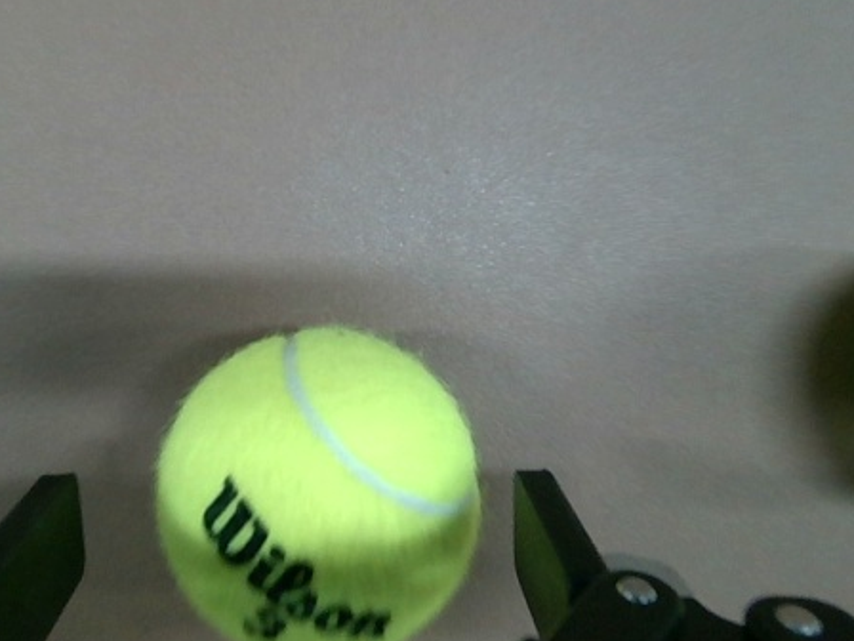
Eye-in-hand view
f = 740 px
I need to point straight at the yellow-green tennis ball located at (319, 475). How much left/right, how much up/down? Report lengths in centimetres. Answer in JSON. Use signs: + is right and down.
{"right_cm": 0.6, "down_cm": -2.0}
